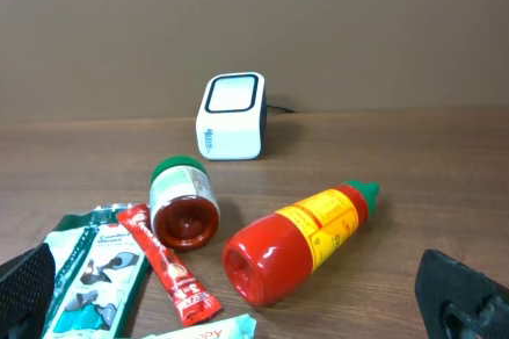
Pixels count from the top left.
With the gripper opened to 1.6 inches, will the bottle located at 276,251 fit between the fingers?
no

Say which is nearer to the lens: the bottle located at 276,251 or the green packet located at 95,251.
bottle

